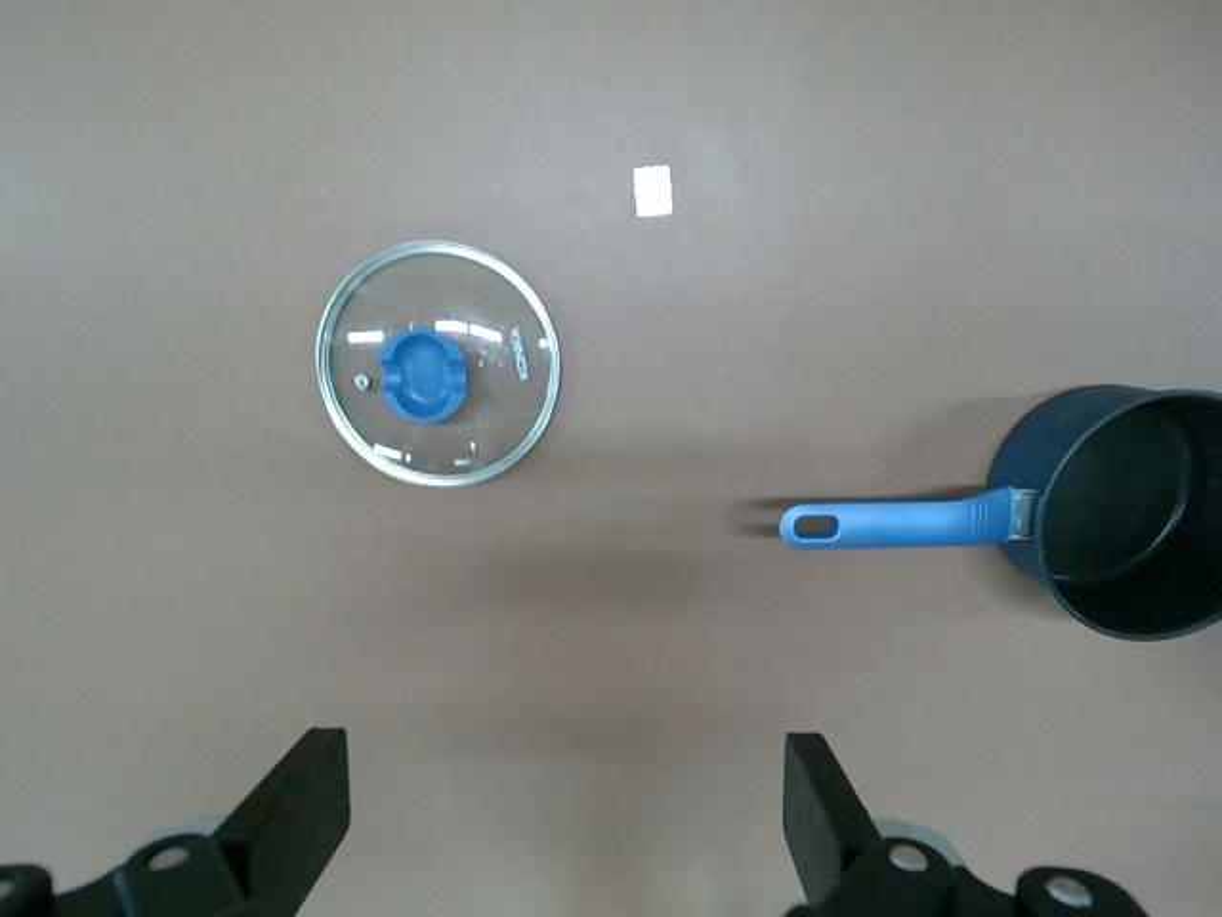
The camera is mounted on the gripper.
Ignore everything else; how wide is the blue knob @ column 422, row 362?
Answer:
~5.3 centimetres
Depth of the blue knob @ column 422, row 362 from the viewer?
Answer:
~47.8 centimetres
